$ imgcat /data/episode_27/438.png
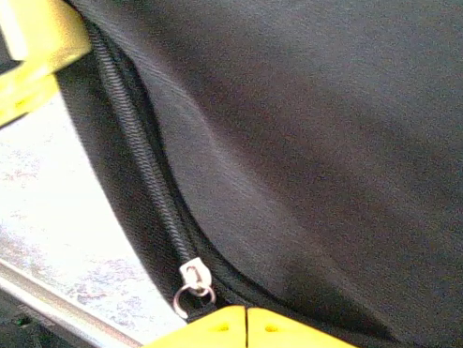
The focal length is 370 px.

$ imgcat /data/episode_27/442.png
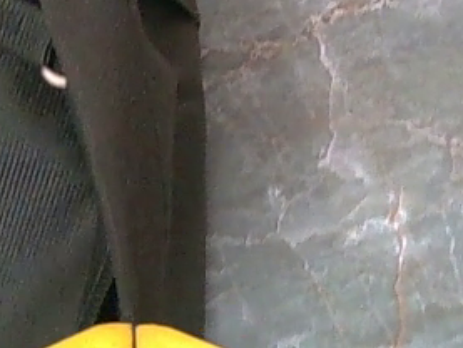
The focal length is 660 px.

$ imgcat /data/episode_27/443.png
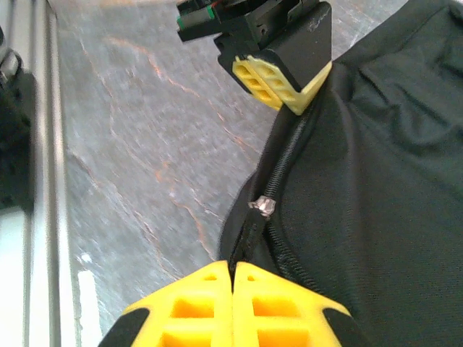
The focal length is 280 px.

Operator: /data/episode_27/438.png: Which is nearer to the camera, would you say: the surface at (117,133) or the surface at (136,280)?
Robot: The surface at (117,133) is the nearer one.
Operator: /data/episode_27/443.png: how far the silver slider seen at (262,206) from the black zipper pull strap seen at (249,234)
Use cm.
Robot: About 1.6 cm.
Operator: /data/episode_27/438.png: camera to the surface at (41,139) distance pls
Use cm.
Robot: 34.1 cm from the camera.
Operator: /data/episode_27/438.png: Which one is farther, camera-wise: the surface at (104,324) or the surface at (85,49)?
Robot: Farther: the surface at (104,324)
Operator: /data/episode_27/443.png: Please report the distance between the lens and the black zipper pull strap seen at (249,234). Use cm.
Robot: I'd say 13.0 cm.
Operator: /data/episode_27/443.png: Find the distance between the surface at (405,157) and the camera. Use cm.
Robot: Approximately 22.2 cm.
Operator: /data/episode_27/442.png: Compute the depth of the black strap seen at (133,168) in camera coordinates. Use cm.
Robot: Around 12.6 cm.
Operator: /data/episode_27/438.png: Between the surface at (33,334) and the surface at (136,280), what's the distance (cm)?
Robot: 12.3 cm or so.
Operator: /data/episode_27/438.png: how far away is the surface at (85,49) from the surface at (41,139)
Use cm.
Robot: About 23.0 cm.
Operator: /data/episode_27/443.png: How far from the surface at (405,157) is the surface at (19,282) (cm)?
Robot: I'd say 32.8 cm.
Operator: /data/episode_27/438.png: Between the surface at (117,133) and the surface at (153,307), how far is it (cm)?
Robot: Roughly 18.8 cm.
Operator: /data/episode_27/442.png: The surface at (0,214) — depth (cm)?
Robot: The surface at (0,214) sits about 13.2 cm away.
